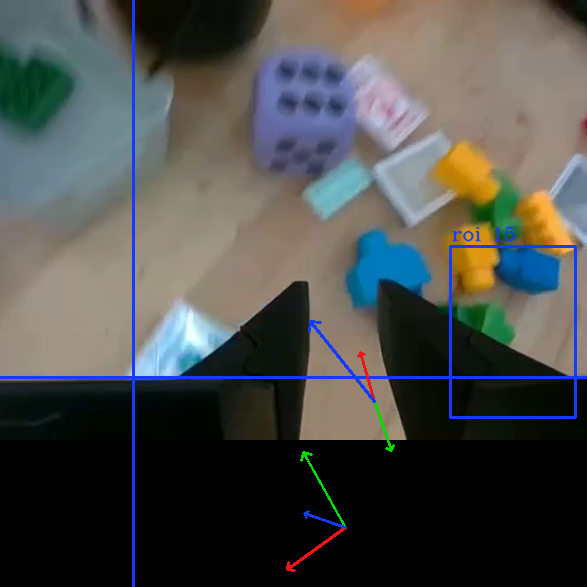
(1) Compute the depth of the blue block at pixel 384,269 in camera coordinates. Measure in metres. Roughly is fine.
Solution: 0.32 m, roughly.
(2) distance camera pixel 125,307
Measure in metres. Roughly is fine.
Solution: Roughly 0.30 m.
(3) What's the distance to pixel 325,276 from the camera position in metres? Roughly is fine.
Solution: Approximately 0.34 m.
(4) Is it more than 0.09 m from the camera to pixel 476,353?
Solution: No.
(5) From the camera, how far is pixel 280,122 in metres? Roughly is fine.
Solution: Estimated at 0.30 m.
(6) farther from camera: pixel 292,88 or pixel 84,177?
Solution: It would be pixel 292,88.
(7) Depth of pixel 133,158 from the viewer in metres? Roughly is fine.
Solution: 0.29 m from the camera.
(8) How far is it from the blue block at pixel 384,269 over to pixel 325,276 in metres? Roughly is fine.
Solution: Straight line: 0.05 m.
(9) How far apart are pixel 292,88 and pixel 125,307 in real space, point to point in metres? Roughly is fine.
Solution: It comes to 0.21 m.
